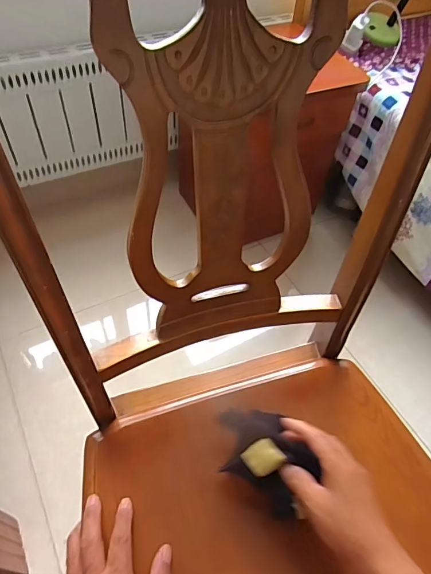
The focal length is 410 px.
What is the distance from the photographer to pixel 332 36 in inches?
12.71

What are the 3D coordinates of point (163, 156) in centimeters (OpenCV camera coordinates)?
(-4.4, -11.1, 34.7)

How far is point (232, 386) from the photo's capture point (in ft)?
1.80

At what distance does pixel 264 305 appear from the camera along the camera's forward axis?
0.52 m

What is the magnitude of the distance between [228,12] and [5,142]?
3.087ft

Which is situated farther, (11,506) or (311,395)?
(11,506)

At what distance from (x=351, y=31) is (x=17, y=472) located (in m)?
1.35

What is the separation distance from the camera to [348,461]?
39.5 cm

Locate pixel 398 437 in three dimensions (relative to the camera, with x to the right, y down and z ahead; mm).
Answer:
(231, 190, 518)

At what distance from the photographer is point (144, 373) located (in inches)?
40.78

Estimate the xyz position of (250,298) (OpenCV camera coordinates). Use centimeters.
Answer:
(4.3, 1.4, 51.0)

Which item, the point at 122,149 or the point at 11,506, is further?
the point at 122,149

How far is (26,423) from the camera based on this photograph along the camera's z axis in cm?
92.9

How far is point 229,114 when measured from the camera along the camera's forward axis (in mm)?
350

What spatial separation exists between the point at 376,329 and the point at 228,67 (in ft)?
3.08

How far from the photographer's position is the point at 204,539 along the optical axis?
436 millimetres

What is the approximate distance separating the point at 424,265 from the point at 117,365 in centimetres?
90.8

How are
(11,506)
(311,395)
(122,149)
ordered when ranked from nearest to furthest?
(311,395) < (11,506) < (122,149)

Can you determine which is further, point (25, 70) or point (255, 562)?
point (25, 70)

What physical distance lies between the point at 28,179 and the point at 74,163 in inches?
5.32

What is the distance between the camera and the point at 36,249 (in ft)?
1.07

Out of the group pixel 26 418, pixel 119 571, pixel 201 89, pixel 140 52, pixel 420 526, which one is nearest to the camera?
pixel 140 52

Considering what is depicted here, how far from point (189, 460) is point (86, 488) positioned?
4.73 inches
